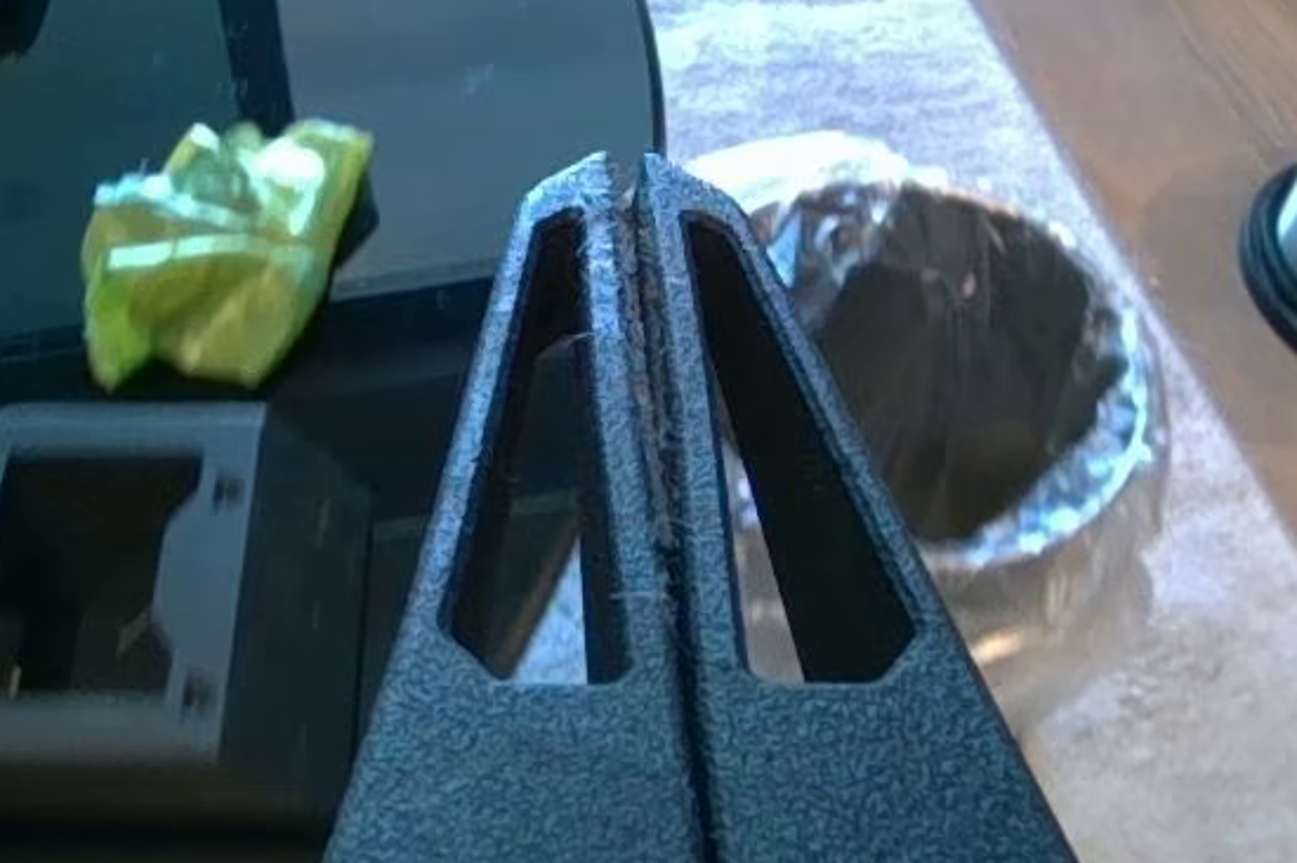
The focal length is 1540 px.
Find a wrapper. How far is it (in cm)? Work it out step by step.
Pixel: (970, 326)
Edge pixels: (853, 137), (1114, 588)
Size in the image = √((1114 − 853)² + (588 − 137)²) = 521 px
Actual size ≈ 22.5 cm
Distance = focal length × actual size ÷ size in the image = 1540 × 22.5 ÷ 521 = 66.5 cm
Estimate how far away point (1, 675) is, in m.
0.368
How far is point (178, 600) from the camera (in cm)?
35.6
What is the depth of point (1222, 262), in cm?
106.8
